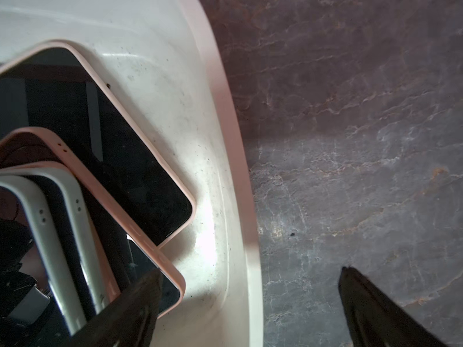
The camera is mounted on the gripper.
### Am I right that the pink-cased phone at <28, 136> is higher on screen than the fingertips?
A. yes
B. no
A

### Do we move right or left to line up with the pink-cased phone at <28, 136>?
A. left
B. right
A

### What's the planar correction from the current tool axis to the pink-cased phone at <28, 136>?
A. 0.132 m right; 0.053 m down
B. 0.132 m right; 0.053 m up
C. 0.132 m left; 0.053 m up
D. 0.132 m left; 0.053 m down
C

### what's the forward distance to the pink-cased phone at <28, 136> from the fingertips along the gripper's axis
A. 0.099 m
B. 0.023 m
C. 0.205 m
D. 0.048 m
D

